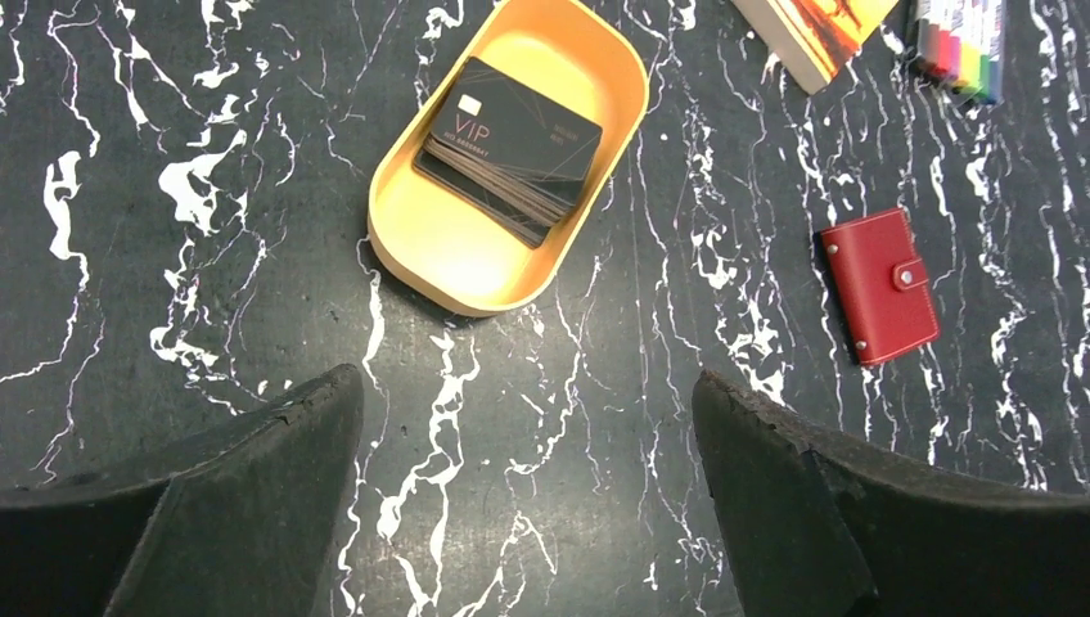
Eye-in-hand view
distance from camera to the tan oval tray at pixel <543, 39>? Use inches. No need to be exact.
13in

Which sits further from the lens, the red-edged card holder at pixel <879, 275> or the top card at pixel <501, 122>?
The red-edged card holder

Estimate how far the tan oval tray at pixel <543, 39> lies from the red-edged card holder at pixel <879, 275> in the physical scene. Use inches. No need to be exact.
12in

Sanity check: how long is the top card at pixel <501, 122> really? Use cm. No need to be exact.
9cm

